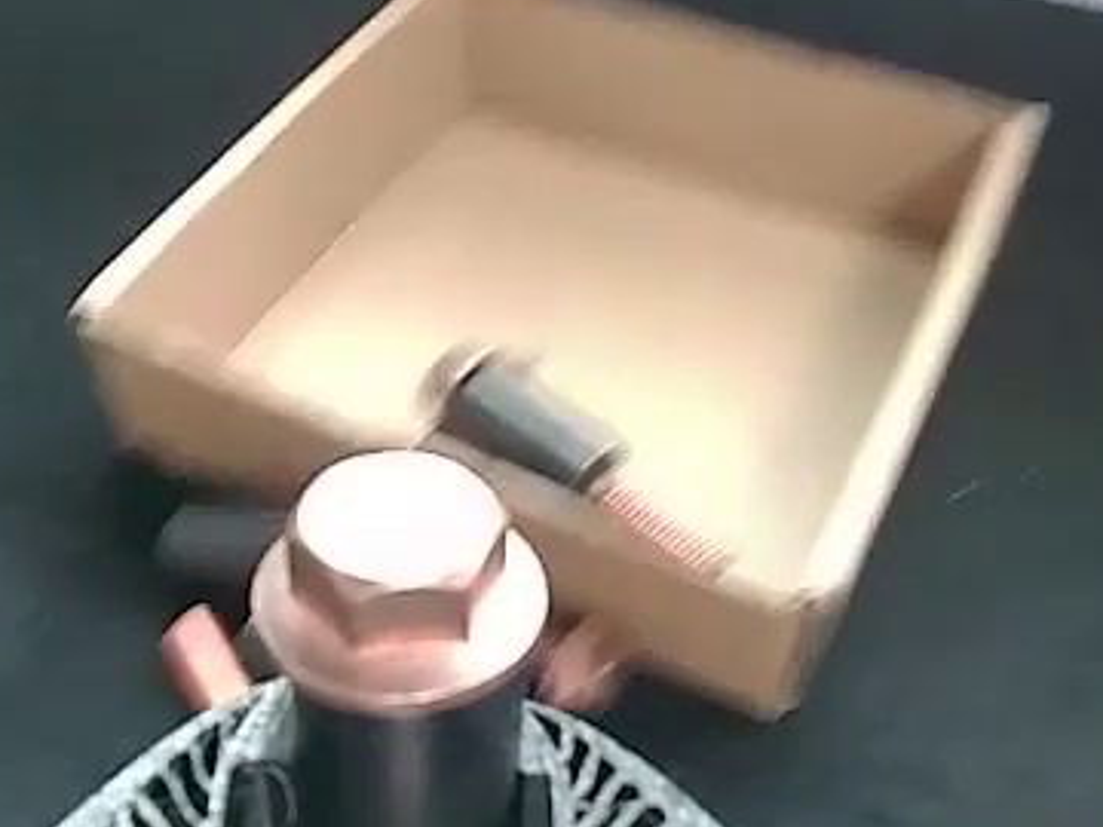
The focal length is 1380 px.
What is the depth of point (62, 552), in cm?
29.7
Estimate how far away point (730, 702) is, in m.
0.270
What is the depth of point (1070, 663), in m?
0.278
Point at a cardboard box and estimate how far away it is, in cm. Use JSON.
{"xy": [703, 301], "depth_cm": 34.8}
